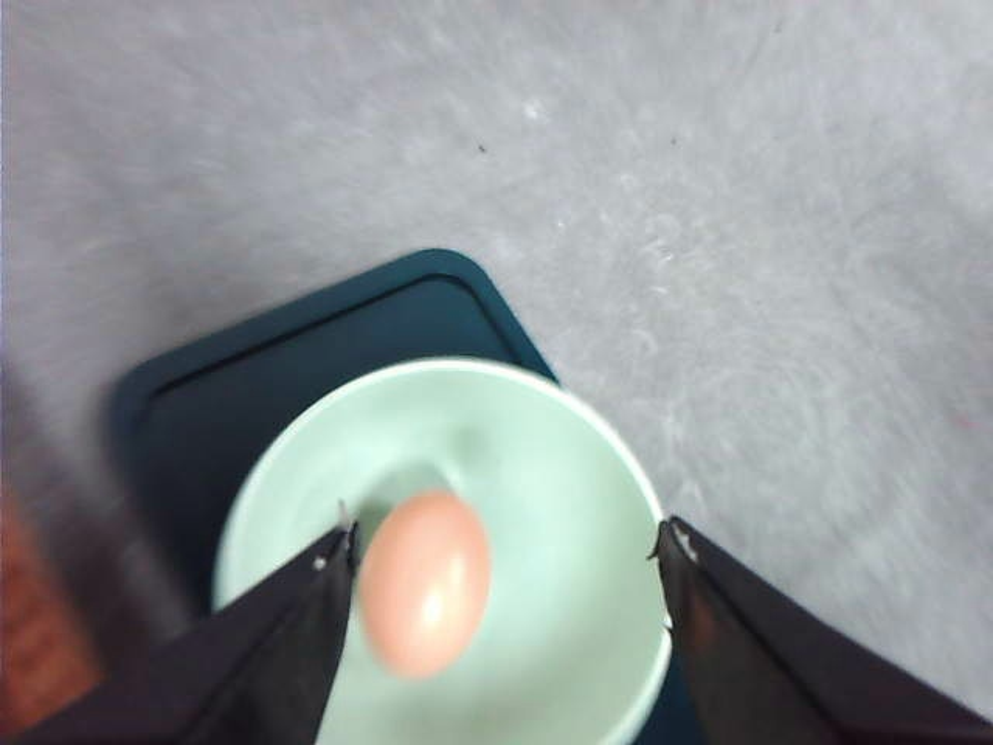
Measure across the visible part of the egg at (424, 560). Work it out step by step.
Physical size ≈ 6.3 cm
Edge pixels: (424, 492), (424, 675)
Size in the image = 675 − 492 = 183 px
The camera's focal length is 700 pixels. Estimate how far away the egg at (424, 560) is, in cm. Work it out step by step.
Distance from the camera = focal length × physical size ÷ size in the image = 700 × 6.3 ÷ 183 = 24.1 cm
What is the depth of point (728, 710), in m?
0.097
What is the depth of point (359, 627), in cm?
25.6
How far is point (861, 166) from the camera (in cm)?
41.6
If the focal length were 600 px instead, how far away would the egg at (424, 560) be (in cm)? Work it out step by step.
Distance from the camera = focal length × physical size ÷ size in the image = 600 × 6.3 ÷ 183 = 20.7 cm
